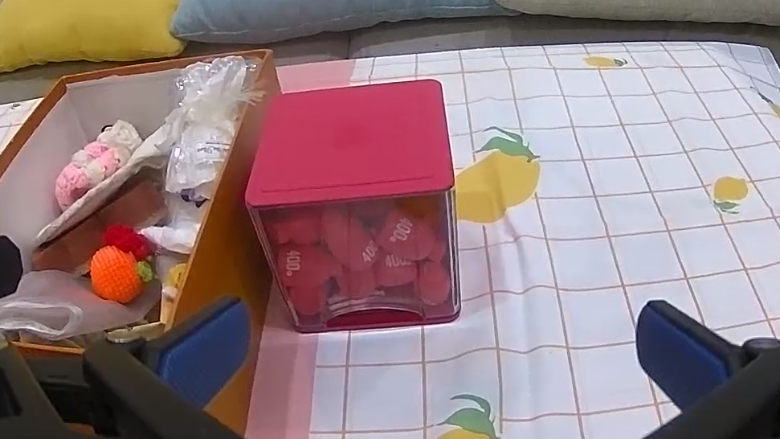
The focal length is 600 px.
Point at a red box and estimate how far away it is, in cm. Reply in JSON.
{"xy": [349, 197], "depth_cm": 32.3}
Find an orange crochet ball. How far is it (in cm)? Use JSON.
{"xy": [113, 270], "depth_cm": 35.9}
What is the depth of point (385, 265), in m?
0.363
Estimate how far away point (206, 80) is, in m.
0.429
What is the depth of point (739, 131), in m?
0.540
